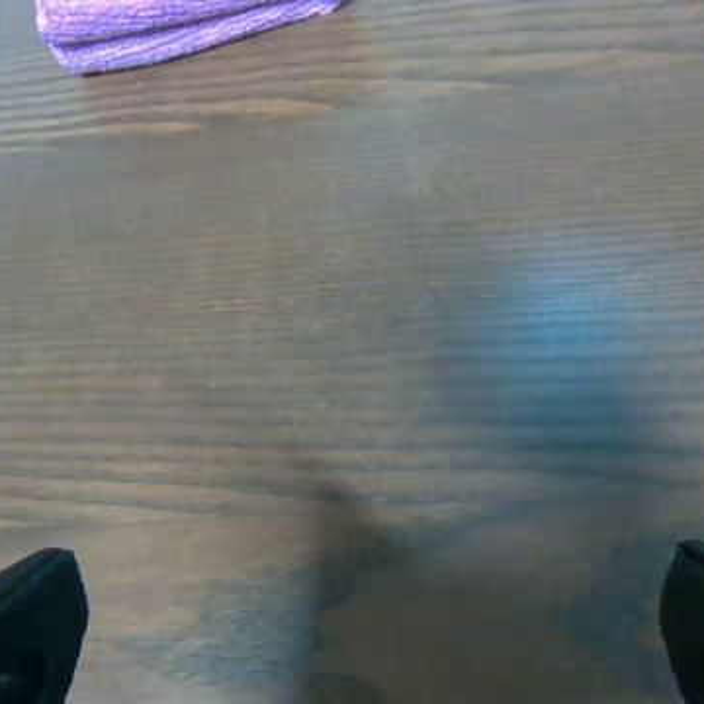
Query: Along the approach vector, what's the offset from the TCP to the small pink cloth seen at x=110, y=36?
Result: 10.4 inches
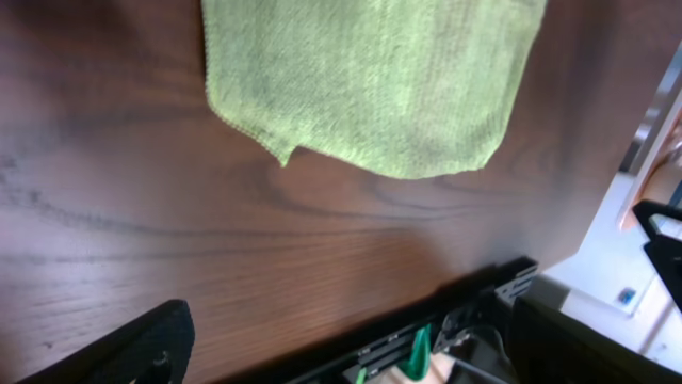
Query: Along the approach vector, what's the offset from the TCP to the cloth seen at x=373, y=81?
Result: 6.8 inches
